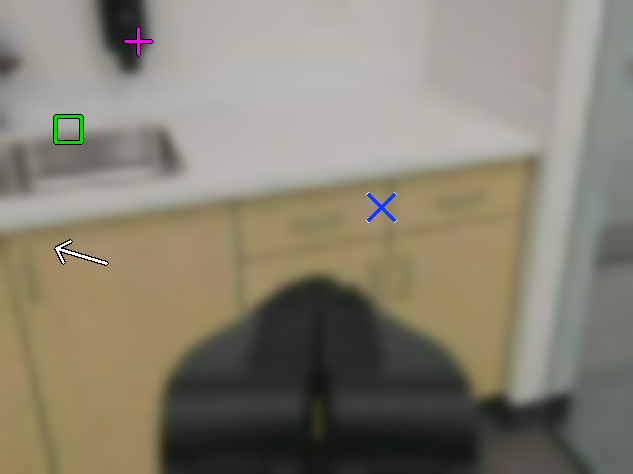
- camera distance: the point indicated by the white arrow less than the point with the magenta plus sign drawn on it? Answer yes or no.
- yes
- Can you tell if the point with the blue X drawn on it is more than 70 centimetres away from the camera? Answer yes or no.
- yes
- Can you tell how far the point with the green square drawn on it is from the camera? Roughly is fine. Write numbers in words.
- one hundred seventy-nine centimetres
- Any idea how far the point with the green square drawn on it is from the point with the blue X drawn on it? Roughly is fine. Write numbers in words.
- seventy-five centimetres
